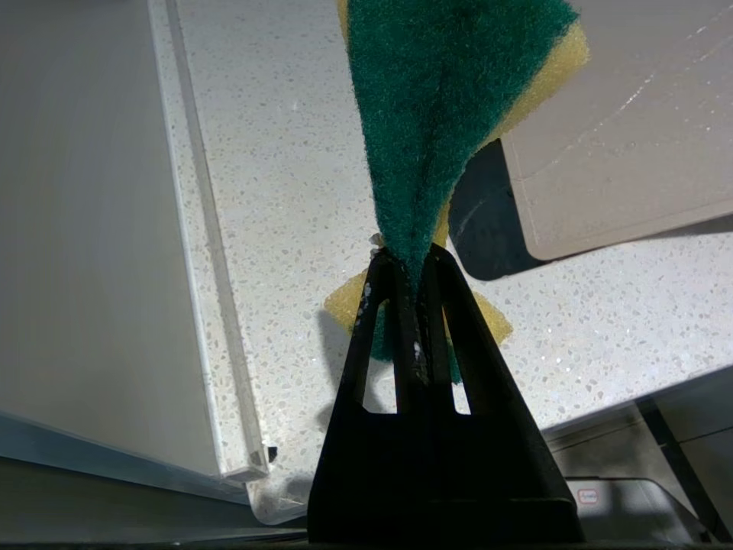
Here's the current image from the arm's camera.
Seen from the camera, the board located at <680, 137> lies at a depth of 323 mm.
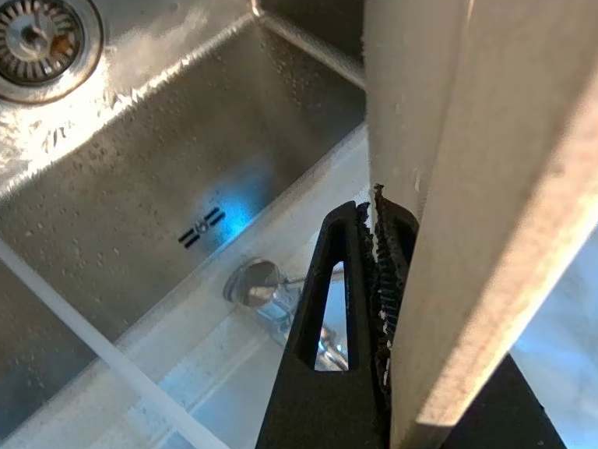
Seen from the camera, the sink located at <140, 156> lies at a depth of 529 mm.
